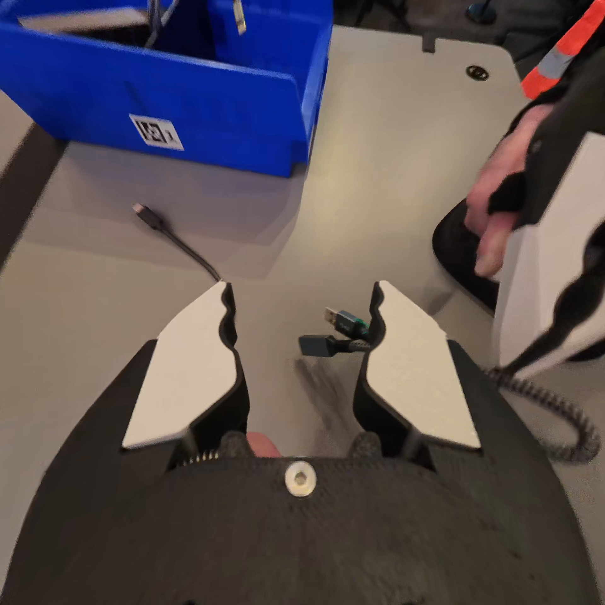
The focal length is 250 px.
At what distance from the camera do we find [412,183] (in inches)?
11.56

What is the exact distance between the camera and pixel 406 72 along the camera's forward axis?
0.362 metres

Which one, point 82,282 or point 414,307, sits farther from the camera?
point 82,282

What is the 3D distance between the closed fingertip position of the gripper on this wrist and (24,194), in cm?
31.5

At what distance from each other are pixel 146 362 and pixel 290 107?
0.215 meters

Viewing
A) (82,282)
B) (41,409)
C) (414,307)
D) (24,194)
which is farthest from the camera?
(24,194)

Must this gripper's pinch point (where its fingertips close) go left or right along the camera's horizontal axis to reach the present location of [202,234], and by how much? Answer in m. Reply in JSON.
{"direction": "left", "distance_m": 0.100}

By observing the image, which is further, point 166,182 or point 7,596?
point 166,182

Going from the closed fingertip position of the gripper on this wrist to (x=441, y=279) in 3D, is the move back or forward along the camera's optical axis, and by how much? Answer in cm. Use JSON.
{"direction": "forward", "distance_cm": 11.0}

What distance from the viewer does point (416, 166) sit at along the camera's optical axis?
0.302m

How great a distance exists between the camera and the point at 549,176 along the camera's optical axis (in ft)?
0.339

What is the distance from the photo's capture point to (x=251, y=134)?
0.232 m

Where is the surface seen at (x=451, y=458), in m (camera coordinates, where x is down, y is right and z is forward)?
(0.034, 0.033, 0.056)

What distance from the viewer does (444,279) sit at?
0.254 m

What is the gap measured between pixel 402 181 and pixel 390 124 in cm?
9.3

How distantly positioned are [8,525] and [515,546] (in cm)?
28.3

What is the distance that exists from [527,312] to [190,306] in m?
0.142

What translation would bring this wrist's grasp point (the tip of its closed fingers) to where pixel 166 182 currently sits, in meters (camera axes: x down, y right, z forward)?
(-0.117, -0.145, 0.127)

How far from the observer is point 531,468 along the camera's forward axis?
5.4 cm

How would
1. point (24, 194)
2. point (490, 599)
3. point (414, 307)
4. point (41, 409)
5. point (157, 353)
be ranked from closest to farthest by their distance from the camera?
point (490, 599) < point (157, 353) < point (414, 307) < point (41, 409) < point (24, 194)

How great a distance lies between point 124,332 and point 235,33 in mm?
381

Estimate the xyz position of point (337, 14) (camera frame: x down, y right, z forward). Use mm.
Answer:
(-2111, 252, 1857)

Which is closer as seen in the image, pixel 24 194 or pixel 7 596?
pixel 7 596

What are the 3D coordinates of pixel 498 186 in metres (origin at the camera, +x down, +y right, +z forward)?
(-0.064, 0.108, 0.140)

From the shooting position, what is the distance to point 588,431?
0.095m

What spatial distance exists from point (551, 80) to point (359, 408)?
1378 mm

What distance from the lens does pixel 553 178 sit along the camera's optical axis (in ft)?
0.338
